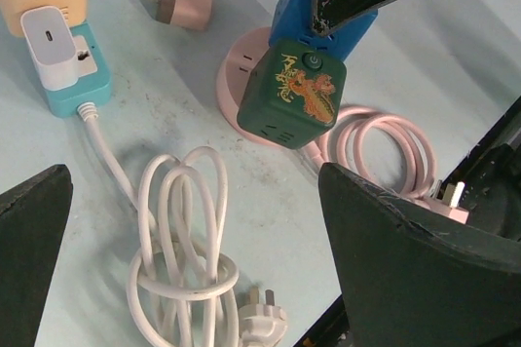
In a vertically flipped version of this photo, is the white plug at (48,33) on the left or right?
left
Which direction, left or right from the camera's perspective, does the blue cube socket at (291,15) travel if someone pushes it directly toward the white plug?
left
